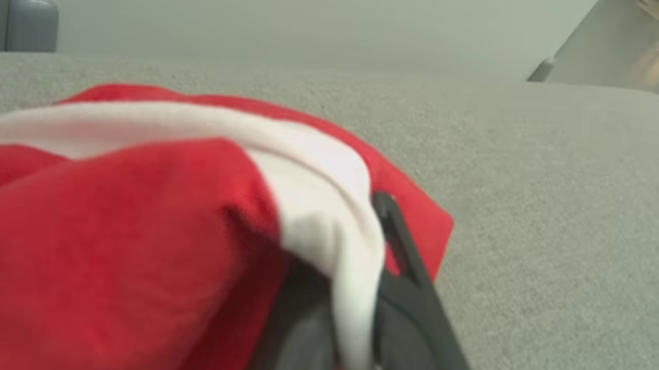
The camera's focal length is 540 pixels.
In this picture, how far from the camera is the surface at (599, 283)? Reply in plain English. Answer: The surface at (599, 283) sits about 31.3 cm away.
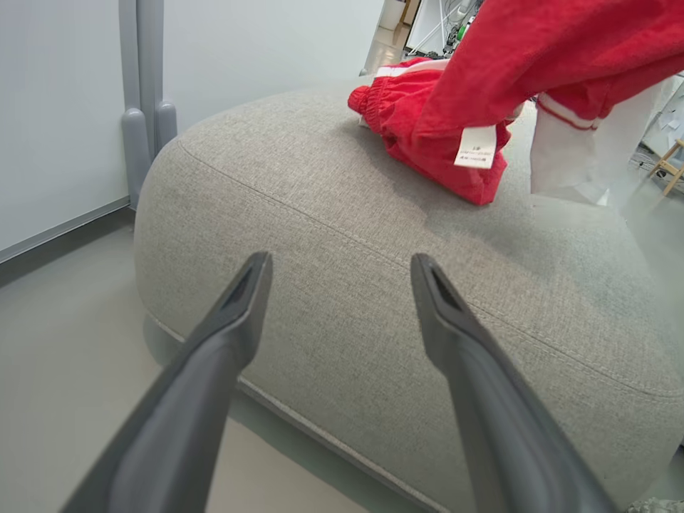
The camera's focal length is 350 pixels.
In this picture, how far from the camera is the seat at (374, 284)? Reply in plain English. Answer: The seat at (374, 284) sits about 27.5 cm away.
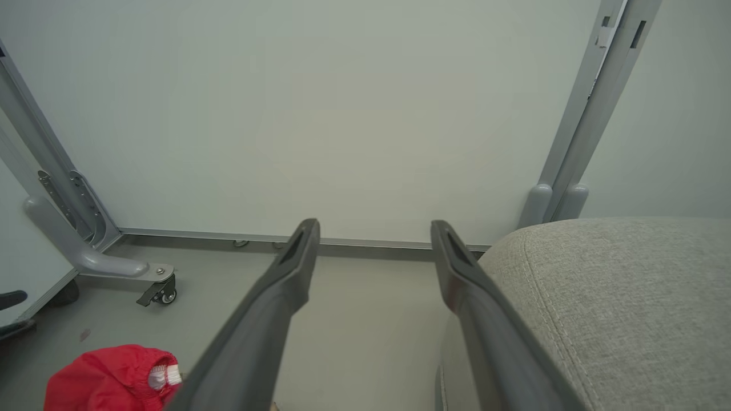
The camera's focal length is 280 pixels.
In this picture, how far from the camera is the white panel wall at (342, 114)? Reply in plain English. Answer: The white panel wall at (342, 114) sits about 47.0 cm away.
